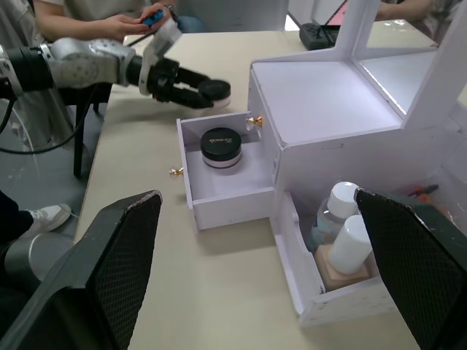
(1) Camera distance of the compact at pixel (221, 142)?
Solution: 36.4 cm
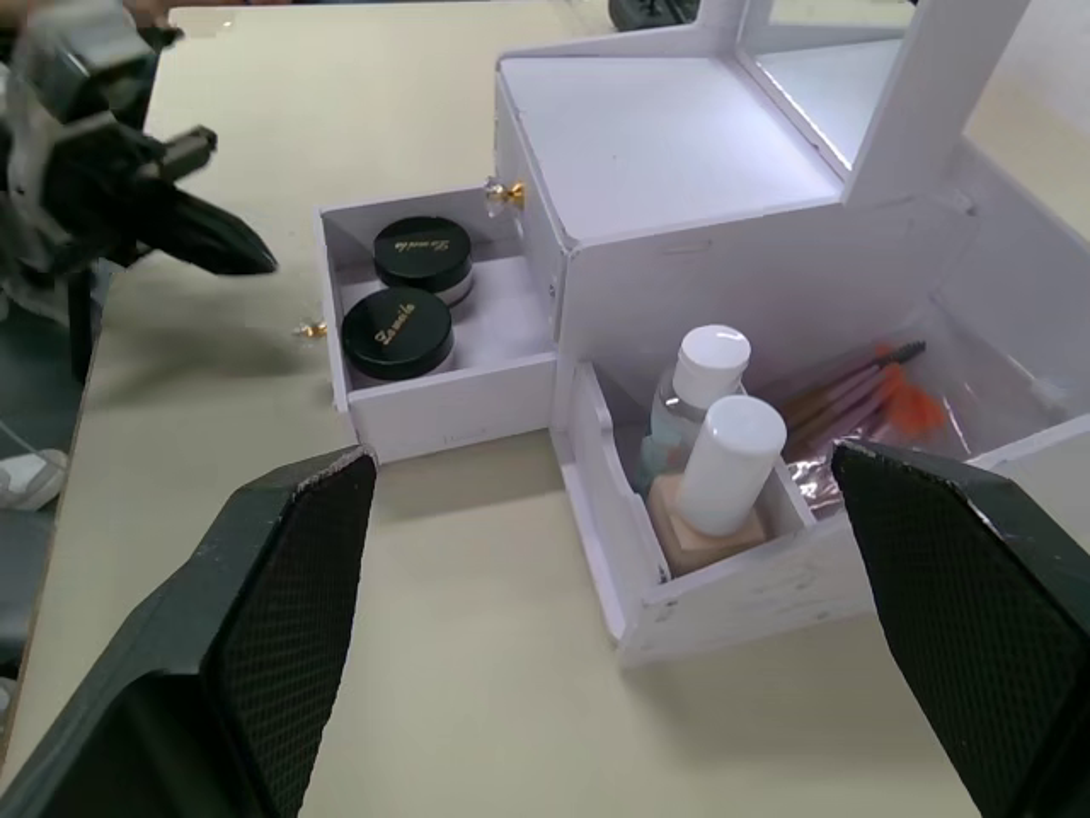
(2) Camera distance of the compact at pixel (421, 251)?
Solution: 35.5 cm
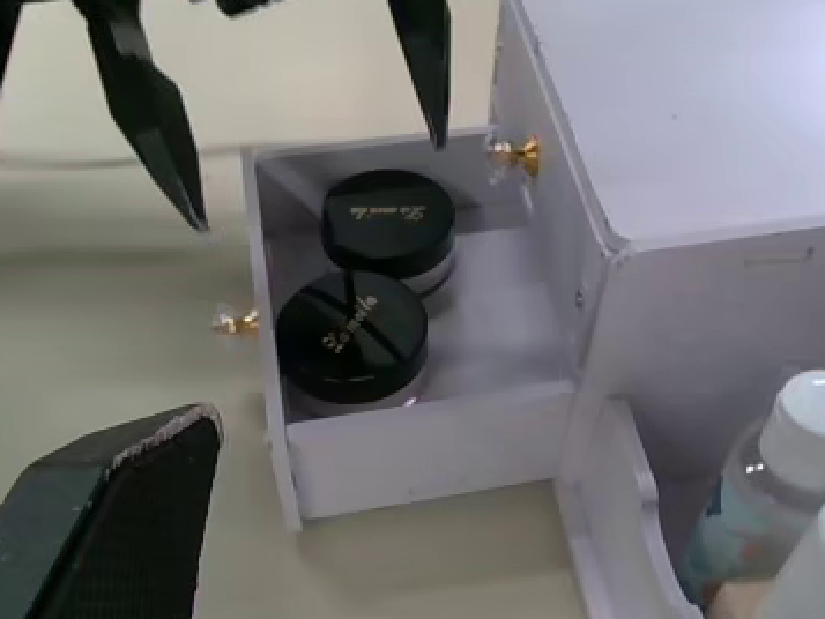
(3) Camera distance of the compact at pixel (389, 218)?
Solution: 34.9 cm
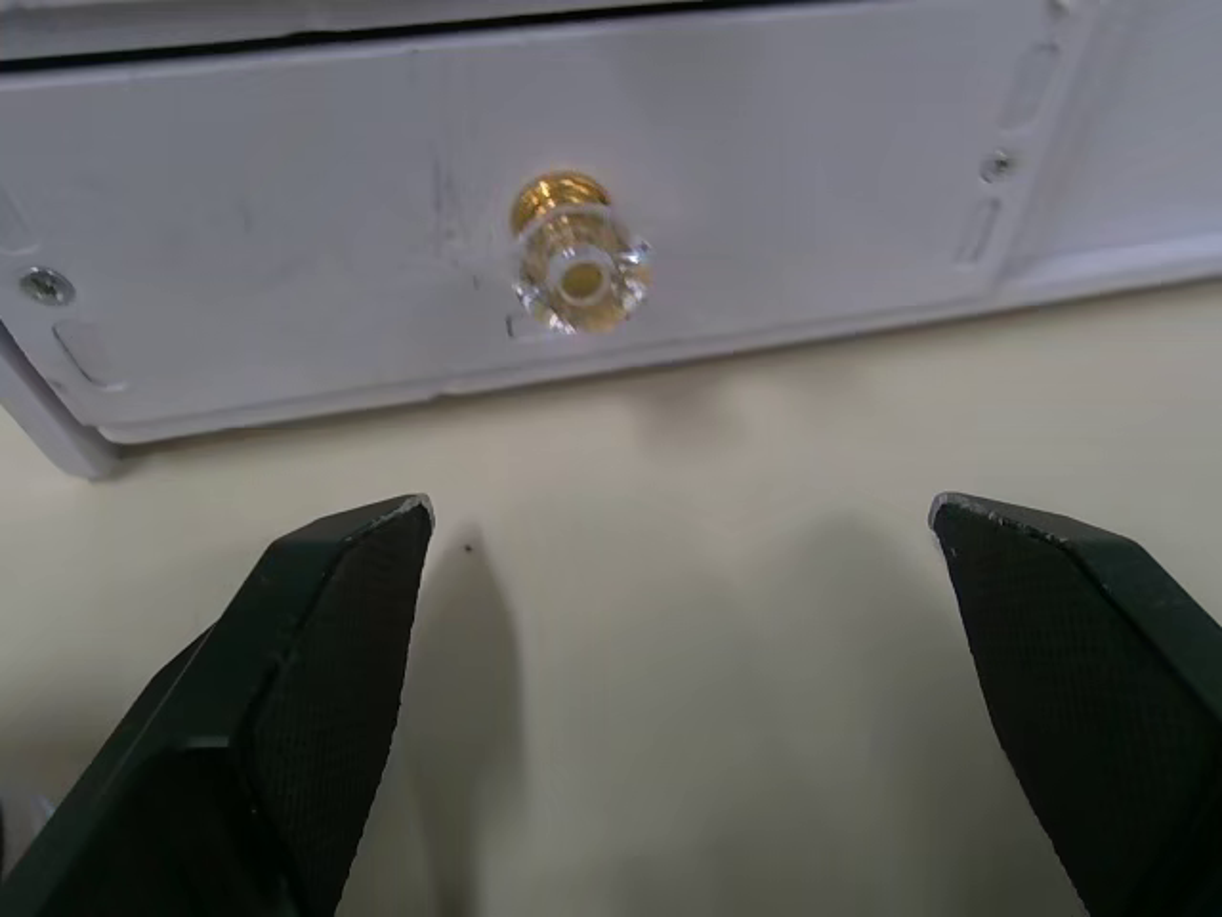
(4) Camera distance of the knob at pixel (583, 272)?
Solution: 10.4 cm
